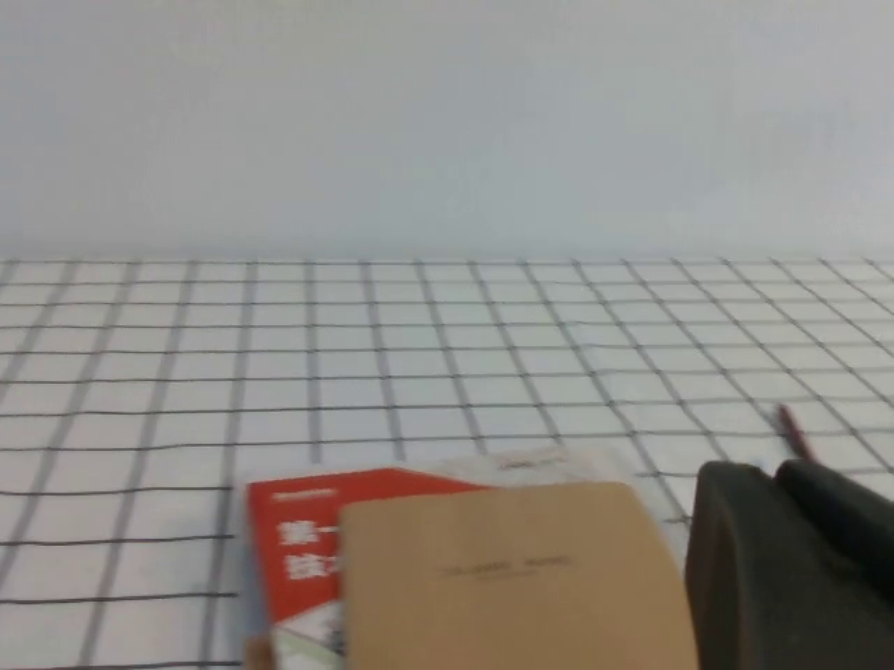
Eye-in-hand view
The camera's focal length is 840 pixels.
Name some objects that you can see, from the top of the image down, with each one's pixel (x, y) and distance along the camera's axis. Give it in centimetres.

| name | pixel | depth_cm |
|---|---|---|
| dark red stick | [794, 437] | 51.9 |
| brown cardboard box | [566, 577] | 35.3 |

